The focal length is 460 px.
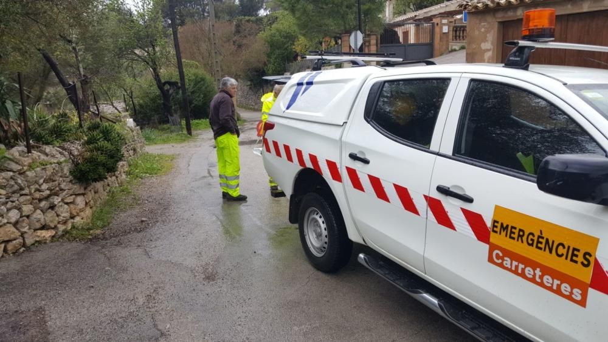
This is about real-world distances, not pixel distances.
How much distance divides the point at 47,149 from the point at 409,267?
487cm

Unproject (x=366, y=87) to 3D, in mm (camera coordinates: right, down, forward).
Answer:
(501, -664, 3629)

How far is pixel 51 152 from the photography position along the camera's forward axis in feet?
18.6

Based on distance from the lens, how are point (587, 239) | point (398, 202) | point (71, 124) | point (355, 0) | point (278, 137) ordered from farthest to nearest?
point (355, 0) → point (71, 124) → point (278, 137) → point (398, 202) → point (587, 239)

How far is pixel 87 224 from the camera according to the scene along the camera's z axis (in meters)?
5.68

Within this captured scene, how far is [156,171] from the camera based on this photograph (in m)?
9.51

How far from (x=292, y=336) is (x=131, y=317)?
1.32 meters

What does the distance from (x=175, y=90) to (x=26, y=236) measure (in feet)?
68.5

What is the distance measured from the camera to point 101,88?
20.3 meters

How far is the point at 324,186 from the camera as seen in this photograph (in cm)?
412

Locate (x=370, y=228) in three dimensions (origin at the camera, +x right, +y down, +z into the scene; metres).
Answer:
(0.49, 0.43, 3.38)

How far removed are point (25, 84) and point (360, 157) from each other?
59.1ft

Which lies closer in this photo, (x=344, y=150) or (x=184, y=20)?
(x=344, y=150)

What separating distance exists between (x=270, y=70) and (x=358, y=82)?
33.3 metres

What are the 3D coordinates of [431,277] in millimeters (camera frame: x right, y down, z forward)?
(797, 667, 2838)

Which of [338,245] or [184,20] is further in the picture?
[184,20]

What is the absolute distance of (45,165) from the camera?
5230mm

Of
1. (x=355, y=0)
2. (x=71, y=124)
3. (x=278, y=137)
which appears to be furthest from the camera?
(x=355, y=0)

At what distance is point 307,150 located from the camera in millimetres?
4059

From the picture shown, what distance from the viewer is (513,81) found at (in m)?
2.49

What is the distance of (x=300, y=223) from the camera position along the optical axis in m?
4.36

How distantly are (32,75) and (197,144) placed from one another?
7632mm

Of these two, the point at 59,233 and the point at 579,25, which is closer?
the point at 59,233
